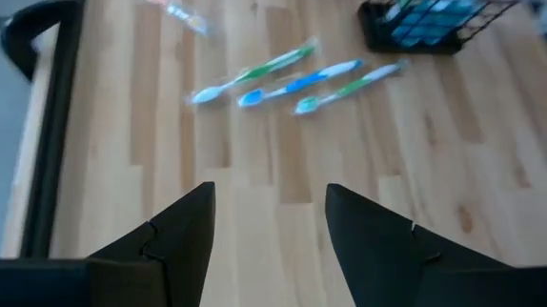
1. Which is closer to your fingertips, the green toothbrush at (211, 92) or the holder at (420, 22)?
the green toothbrush
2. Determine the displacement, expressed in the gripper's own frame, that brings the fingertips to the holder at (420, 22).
8.7 inches to the right, then 2.9 inches up, then 13.3 inches forward
